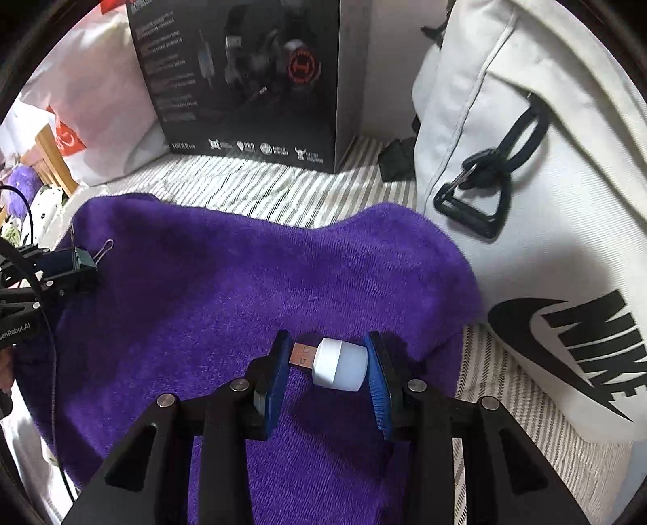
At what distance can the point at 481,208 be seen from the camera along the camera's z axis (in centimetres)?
8.9

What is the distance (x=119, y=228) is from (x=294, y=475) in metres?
0.225

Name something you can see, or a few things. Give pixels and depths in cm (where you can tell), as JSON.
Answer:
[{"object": "white Nike bag", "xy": [546, 202]}, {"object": "small white USB light", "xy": [340, 364], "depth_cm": 10.3}]

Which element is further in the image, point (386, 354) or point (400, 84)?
point (400, 84)

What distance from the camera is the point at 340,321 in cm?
13.3

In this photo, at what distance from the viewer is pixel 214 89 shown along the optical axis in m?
0.152

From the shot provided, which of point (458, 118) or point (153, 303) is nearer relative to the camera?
point (458, 118)

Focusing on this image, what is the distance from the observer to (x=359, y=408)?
0.372ft

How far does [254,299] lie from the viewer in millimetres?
142

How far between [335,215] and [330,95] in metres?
0.092

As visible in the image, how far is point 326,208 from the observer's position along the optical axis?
7.49 inches

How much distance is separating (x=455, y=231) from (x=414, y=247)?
0.023 meters

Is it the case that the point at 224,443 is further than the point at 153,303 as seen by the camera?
No

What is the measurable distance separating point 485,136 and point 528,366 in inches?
5.11

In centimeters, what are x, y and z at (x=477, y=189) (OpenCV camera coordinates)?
(6.2, -3.6, 8.6)

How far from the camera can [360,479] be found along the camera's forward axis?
9.3cm

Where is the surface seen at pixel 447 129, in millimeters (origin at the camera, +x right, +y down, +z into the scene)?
(54, -66, 90)

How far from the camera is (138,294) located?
0.143m
